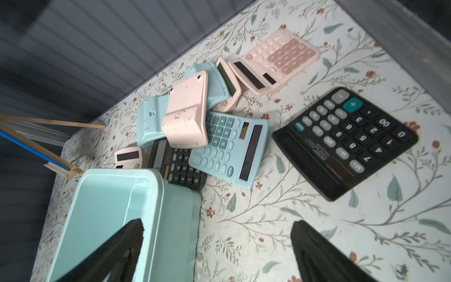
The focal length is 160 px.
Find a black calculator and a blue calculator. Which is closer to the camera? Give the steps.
Black calculator: at (345, 138), depth: about 23.2 cm
Blue calculator: at (229, 159), depth: about 30.1 cm
Comparison: 23.2 < 30.1
Closer: black calculator
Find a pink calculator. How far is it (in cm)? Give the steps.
Position in the image: (277, 59)
Opposite edges: (243, 83), (305, 42)
Size in the image = sqrt((305 - 243)^2 + (83 - 42)^2) = 74 px
True size: about 14.9 cm
Distance = focal length * true size / size in the image = 160 * 14.9 / 74 = 32.2 cm
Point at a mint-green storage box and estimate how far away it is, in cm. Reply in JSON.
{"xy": [118, 196], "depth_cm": 34.9}
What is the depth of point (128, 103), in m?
0.587
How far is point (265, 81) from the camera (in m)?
0.312
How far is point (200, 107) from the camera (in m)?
0.302
